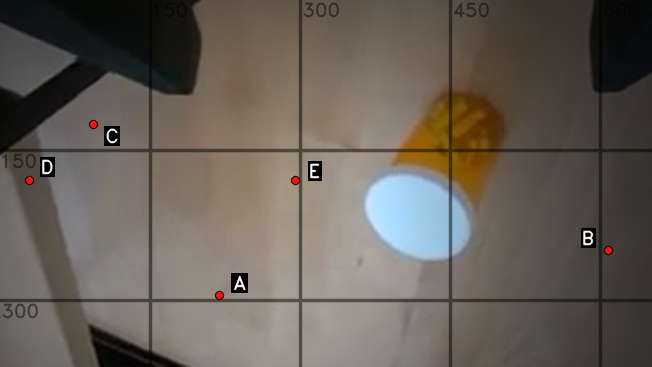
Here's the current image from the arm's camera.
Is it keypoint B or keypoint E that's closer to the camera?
keypoint B
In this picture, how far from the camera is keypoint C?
roughly 17.8 inches
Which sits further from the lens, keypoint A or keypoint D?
keypoint A
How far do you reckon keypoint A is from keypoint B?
roughly 11.0 inches
